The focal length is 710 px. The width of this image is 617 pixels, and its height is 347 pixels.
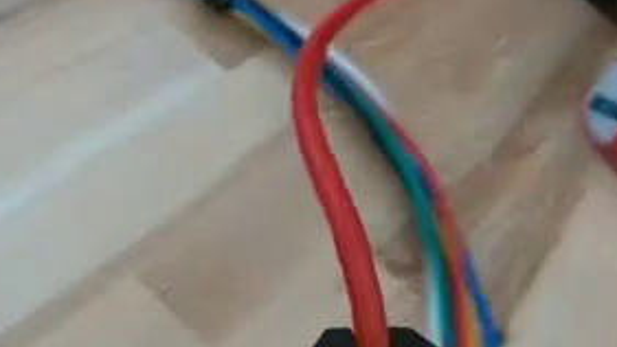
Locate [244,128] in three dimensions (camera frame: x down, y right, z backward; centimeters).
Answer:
(-1.9, -2.8, -31.9)

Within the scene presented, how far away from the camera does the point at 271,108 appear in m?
0.332

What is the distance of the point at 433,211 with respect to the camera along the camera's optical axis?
31.4 cm

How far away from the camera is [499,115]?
1.292 ft

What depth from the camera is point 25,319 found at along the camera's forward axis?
0.231m

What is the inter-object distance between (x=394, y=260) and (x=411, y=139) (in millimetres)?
75

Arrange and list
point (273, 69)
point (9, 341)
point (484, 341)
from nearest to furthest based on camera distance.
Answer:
point (9, 341) < point (484, 341) < point (273, 69)

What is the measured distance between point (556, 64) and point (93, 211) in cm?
30.4

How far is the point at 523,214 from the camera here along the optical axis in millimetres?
354

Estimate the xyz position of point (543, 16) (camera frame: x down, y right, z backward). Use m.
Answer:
(-0.100, 0.151, -0.473)

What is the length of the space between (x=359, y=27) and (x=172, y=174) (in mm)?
154

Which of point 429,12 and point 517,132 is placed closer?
point 517,132

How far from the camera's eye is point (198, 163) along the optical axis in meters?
0.297

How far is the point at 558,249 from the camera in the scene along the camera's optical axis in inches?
13.71

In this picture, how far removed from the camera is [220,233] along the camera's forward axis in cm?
28.0

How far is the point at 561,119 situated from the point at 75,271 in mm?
288

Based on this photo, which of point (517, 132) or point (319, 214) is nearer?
point (319, 214)
